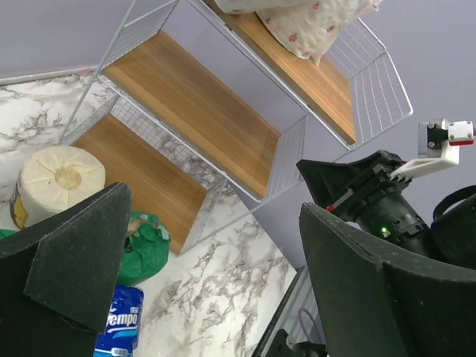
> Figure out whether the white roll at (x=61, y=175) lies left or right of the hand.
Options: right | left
left
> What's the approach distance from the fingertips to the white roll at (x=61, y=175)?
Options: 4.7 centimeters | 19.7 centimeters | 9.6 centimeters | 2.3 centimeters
19.7 centimeters
